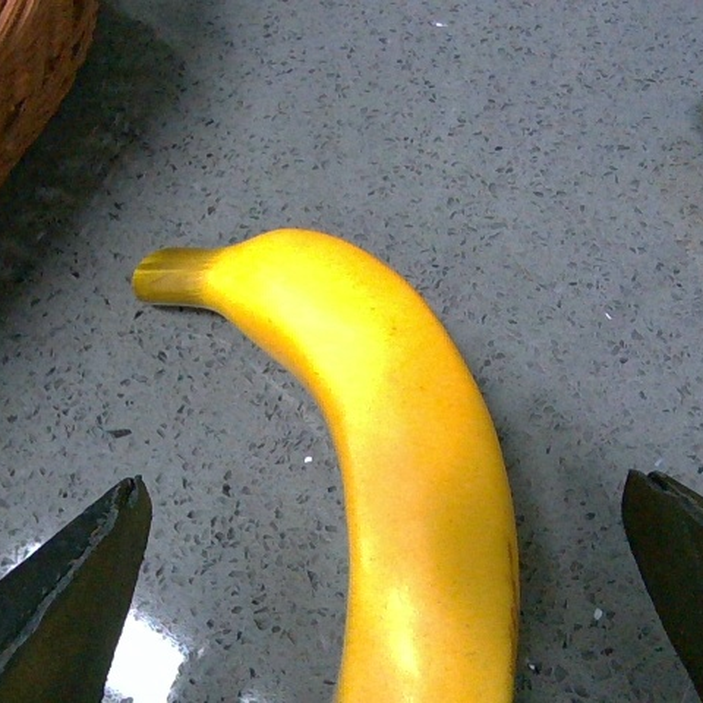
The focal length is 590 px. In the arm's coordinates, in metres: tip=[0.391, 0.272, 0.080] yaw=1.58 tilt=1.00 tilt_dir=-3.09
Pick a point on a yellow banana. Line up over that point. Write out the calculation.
Yellow banana: at (431, 621)
Going straight down, the gripper lands at: (364, 510)
Gap right in the picture ~ 0.011 m
Gap up in the picture ~ -0.020 m
Picture right, in the arm's axes = (cos(yaw), sin(yaw)) = (cos(1.58), sin(1.58)) = (-0.009, 1.000)
Picture up, in the arm's axes = (-sin(yaw), cos(yaw)) = (-1.000, -0.009)
Move = gap right * picture right + gap up * picture up = 0.011 * (-0.009, 1.000) + (-0.020) * (-1.000, -0.009) = (0.020, 0.011) m
Goal = tip + move = (0.391, 0.272) + (0.020, 0.011) = (0.411, 0.283) m
Length of the move = sqrt(0.020**2 + 0.011**2) = 0.023 m
Lined up to begin with (within 0.02 m)? 0.023 >= 0.02, so no
